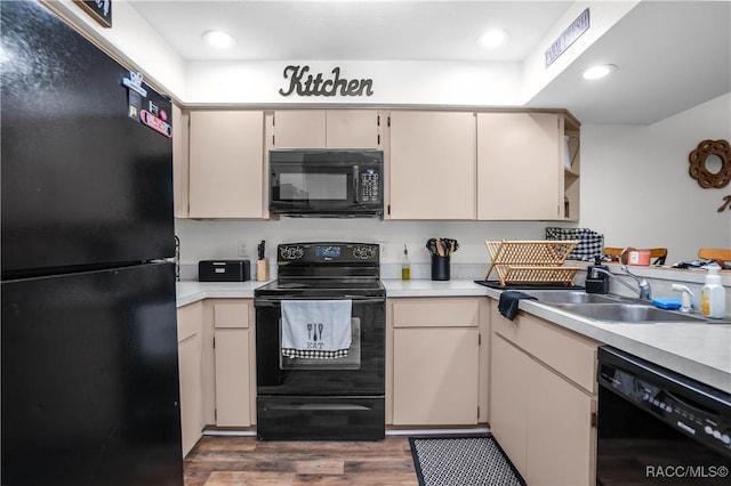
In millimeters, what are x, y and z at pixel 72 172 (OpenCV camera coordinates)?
(-599, -144, 674)

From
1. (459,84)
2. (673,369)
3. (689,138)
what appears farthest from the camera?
(689,138)

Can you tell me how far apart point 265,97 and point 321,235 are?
100cm

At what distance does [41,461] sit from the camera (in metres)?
0.61

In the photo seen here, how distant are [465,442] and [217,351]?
1.54 metres

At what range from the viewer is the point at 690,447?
0.84m

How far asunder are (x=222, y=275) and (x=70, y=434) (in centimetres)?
164

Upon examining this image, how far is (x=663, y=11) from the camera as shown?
1.27 meters

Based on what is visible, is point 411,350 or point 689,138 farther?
point 689,138

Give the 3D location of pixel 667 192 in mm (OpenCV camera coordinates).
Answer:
(2371, -399, 2588)

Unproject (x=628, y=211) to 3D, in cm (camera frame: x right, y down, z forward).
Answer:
(206, -25, 258)

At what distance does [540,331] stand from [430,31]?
1.68m

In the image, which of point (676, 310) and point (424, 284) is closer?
point (676, 310)

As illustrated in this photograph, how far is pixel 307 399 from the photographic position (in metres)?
1.89

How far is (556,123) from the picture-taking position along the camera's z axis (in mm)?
2230

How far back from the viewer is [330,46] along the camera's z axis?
2.02m

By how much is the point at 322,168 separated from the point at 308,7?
839 millimetres

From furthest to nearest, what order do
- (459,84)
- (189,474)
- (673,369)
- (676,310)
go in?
(459,84) → (189,474) → (676,310) → (673,369)

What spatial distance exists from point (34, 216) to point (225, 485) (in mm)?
1566

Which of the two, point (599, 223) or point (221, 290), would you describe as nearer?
point (221, 290)

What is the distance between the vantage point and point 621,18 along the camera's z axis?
4.36 feet

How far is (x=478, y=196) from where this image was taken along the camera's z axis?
2.23 metres

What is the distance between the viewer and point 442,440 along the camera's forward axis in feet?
6.35
